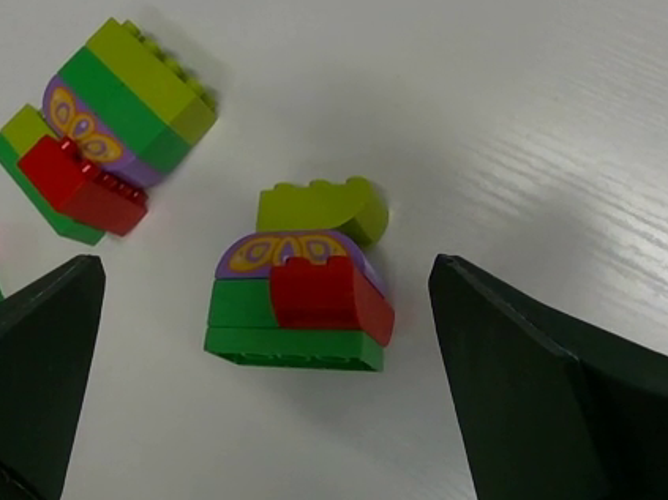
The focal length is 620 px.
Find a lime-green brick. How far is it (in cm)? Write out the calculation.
Location: (155, 76)
Opposite edges: (103, 27), (209, 129)
Size in pixels = √((209 − 103)² + (129 − 27)²) = 147 px
True size ≈ 6.9 cm
Distance from the camera = focal length × true size ÷ size in pixels = 620 × 6.9 ÷ 147 = 29.1 cm
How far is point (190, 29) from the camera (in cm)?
31.2
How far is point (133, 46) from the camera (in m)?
0.288
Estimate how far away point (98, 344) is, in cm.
32.3
